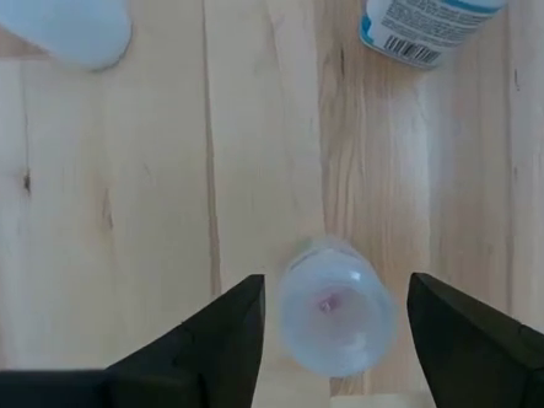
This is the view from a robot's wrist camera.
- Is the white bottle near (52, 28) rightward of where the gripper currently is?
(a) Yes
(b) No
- b
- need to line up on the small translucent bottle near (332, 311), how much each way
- Left 0.002 m; down 0.004 m.
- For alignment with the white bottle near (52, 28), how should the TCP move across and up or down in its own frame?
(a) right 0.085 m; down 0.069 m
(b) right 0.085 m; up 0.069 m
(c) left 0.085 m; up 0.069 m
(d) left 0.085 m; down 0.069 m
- c
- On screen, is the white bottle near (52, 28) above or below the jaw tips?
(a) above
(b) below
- a
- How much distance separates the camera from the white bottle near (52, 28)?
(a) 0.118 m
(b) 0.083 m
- a
